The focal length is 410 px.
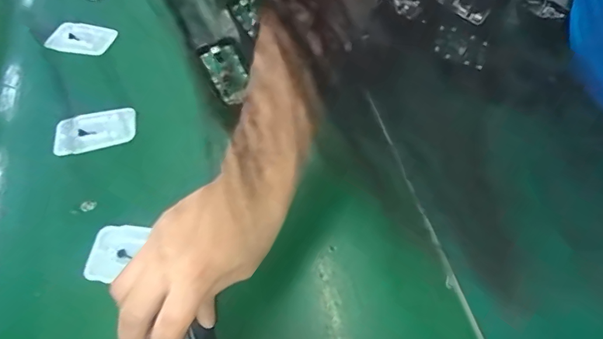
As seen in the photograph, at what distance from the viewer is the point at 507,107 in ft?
1.45

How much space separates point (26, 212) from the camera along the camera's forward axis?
0.37m

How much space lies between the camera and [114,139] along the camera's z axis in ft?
1.31

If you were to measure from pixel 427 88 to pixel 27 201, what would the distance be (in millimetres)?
408

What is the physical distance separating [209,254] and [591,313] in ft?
1.07

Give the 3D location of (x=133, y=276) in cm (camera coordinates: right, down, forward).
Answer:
(-9.9, 6.4, 26.2)

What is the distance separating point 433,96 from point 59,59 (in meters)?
0.41

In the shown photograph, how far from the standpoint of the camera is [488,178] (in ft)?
1.45

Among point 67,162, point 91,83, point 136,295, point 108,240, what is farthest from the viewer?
point 91,83

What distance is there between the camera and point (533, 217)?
0.41 m

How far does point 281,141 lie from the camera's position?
0.916 feet

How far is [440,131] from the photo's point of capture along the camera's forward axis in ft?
1.55

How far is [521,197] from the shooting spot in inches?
16.54

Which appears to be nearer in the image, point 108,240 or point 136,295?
point 136,295

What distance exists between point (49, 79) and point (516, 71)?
490 millimetres

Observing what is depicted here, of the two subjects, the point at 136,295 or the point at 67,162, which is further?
the point at 67,162

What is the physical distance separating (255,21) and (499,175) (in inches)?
12.32

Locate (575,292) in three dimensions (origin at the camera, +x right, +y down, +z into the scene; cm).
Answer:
(25.2, 11.2, 35.0)

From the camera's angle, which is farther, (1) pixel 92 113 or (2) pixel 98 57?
(2) pixel 98 57

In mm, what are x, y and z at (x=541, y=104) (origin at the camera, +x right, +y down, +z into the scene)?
(263, -72, 421)

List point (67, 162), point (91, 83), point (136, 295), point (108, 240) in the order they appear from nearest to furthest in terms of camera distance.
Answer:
point (136, 295) → point (108, 240) → point (67, 162) → point (91, 83)

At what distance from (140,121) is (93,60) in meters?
0.11

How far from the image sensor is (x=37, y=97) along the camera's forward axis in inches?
16.96
